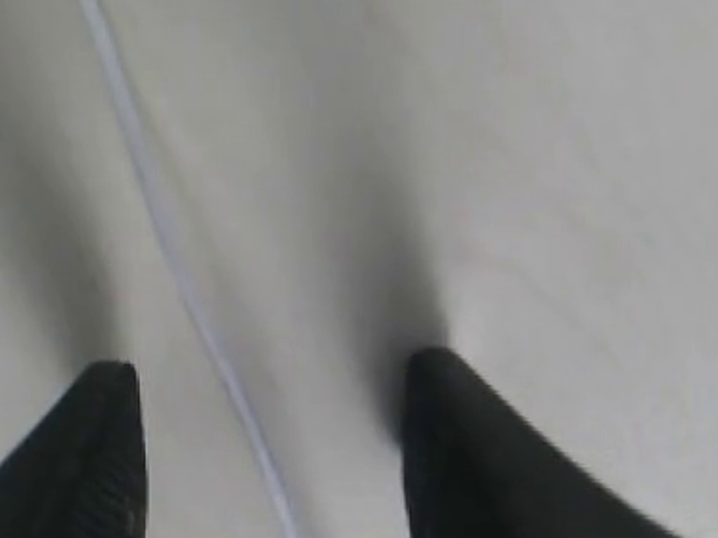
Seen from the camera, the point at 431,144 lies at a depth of 123 mm.
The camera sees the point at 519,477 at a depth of 90 mm.
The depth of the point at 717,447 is 140 mm.
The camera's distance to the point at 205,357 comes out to 135 mm.
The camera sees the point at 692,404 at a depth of 137 mm.
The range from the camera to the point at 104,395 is 105 mm.
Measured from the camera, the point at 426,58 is 119 mm away.
